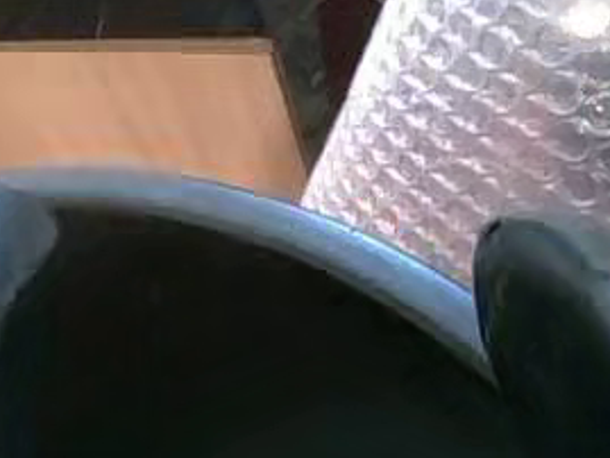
Q: So which is further, pixel (193, 252) or pixel (298, 17)?
A: Pixel (298, 17)
Q: Which has the larger depth value, pixel (588, 266) or pixel (431, 130)?
A: Pixel (431, 130)
Q: How far is pixel (305, 71) from me, looking through this camera? Measure in inches.
A: 18.1 in
Q: Would you say pixel (277, 105) is behind pixel (407, 289), depth-wise, from the camera's view? (Y/N)
A: Y
Q: Let me check the distance from pixel (588, 266) to pixel (298, 17). Measure in inches.
A: 14.5 in
